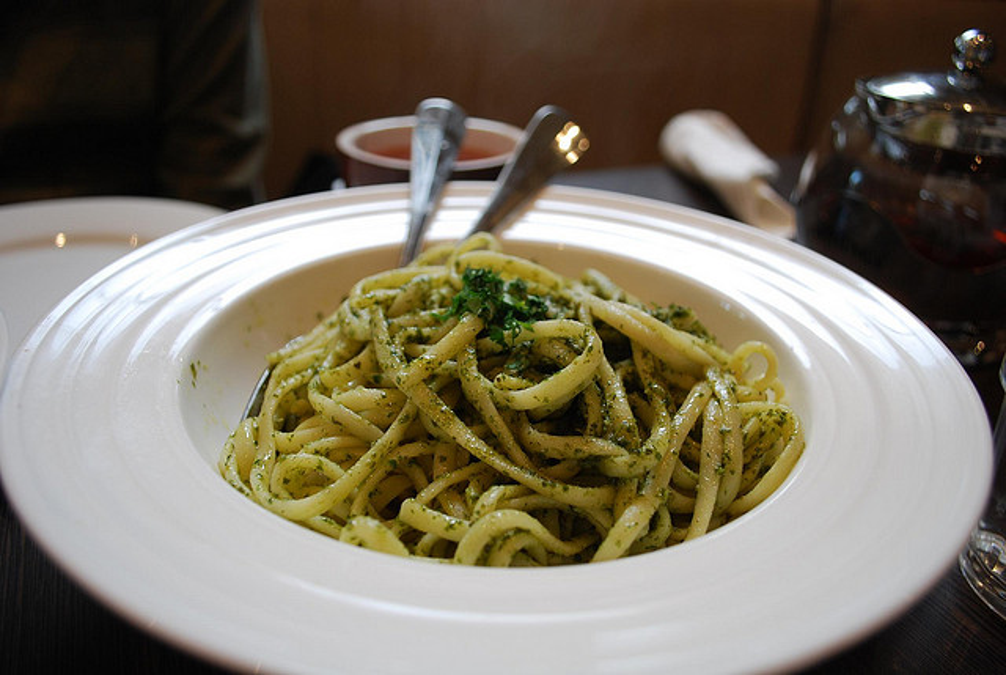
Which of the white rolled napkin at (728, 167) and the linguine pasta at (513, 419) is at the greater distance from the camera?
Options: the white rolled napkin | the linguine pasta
the white rolled napkin
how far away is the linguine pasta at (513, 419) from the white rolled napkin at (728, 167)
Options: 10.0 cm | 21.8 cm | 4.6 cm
21.8 cm
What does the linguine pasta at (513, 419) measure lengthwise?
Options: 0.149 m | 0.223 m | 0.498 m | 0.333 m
0.149 m
